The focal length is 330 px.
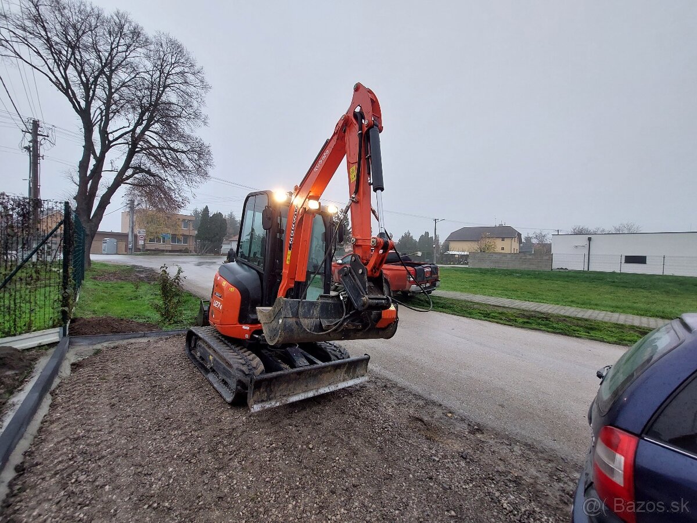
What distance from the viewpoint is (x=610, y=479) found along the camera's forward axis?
1.43m

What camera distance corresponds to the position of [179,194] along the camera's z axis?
20156 mm

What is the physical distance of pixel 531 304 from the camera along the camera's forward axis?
1191 centimetres

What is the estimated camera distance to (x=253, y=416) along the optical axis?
349 centimetres

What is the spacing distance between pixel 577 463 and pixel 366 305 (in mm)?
2330

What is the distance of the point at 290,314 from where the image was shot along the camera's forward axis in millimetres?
3039

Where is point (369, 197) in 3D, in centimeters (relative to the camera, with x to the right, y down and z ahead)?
(21, -65, 339)

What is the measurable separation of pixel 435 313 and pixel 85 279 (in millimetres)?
14376

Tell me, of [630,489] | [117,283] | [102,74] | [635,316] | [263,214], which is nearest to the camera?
[630,489]

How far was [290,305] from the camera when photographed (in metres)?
3.04

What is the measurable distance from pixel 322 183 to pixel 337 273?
1.25 metres

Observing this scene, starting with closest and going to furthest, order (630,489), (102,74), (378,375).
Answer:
(630,489) < (378,375) < (102,74)

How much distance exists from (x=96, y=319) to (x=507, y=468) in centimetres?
762

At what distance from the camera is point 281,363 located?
167 inches

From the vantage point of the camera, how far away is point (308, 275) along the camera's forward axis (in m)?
4.27

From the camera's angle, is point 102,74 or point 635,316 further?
point 102,74

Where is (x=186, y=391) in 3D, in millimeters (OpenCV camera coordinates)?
(-1966, 1572, 4020)

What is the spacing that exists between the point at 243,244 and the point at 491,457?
3.93m

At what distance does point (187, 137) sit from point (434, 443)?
22049 millimetres

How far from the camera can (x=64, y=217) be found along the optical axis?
18.3ft

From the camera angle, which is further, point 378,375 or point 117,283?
point 117,283

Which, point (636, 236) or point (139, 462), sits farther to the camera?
point (636, 236)

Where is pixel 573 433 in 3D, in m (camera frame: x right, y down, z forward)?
(2.34, 1.79, 3.45)
